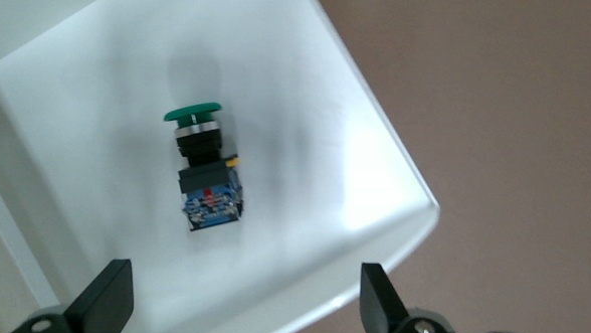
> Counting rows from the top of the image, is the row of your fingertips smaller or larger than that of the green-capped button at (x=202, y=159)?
larger
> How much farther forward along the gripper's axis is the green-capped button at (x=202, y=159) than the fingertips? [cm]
around 9.1 cm
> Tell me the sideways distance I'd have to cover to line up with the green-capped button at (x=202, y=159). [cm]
left 3.5 cm
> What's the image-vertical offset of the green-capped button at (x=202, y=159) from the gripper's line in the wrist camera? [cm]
up 3.1 cm
